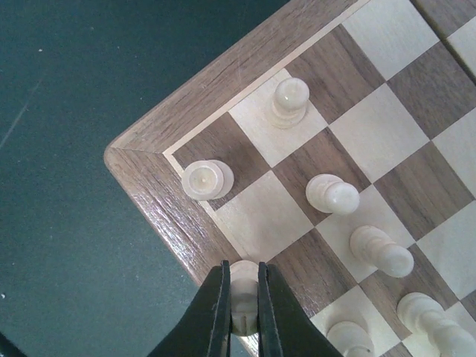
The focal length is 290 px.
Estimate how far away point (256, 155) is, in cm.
12.3
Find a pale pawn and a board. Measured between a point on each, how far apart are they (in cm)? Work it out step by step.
Pale pawn: at (372, 247), depth ≈ 10.5 cm
Board: at (387, 126), depth ≈ 12.0 cm
Gap in the image plane ≈ 4.8 cm
Depth gap = 12.0 - 10.5 = 1.5 cm
Distance = √(gap in the image plane² + depth gap²) = √(4.8² + 1.5²) = 5.0 cm
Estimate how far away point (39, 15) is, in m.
0.150
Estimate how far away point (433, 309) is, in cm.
11.1
